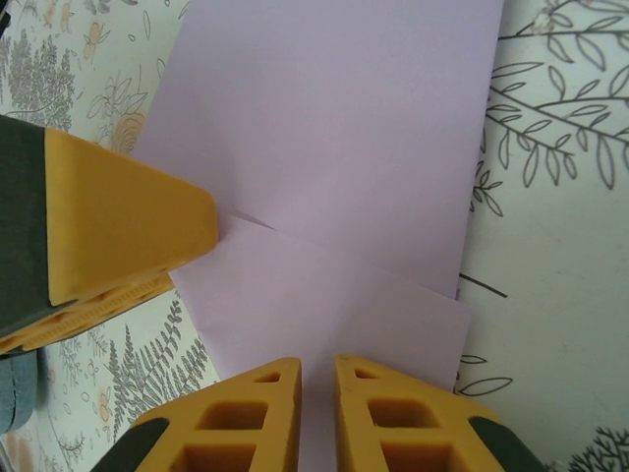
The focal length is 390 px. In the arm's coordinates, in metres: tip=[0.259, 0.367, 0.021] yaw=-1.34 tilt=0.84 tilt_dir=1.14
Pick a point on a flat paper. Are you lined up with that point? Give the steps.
Flat paper: at (334, 148)
Going straight down, the gripper lands at: (330, 371)
Offset right in the picture ~ 0.002 m
Offset up in the picture ~ 0.056 m
Picture right, in the arm's axes = (cos(yaw), sin(yaw)) = (cos(-1.34), sin(-1.34)) = (0.229, -0.973)
Picture up, in the arm's axes = (-sin(yaw), cos(yaw)) = (0.973, 0.229)
Move = offset right * picture right + offset up * picture up = 0.002 * (0.229, -0.973) + 0.056 * (0.973, 0.229) = (0.055, 0.011) m
Goal = tip + move = (0.259, 0.367) + (0.055, 0.011) = (0.314, 0.378) m
Distance to move = sqrt(0.055**2 + 0.011**2) = 0.056 m
Lined up (within 0.02 m)? 0.056 >= 0.02, so no
